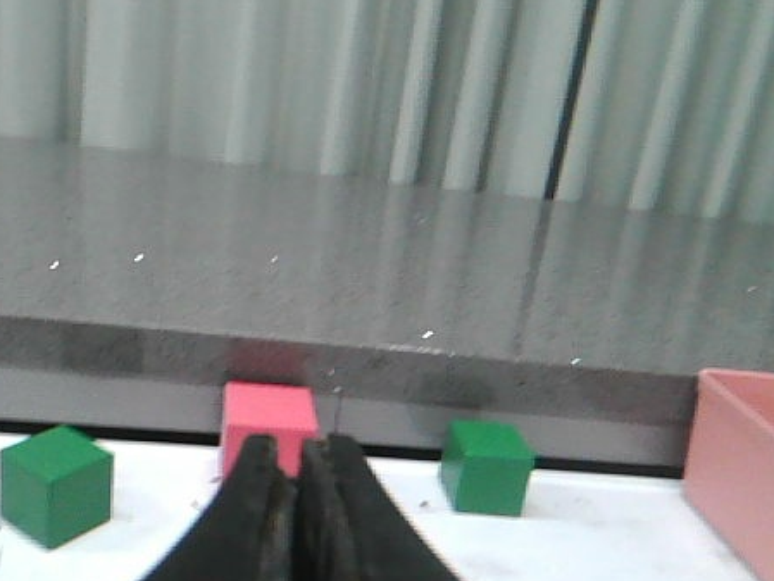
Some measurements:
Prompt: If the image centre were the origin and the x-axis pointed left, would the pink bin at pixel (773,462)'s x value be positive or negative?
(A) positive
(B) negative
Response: B

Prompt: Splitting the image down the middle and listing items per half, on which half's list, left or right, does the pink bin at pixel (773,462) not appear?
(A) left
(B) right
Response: A

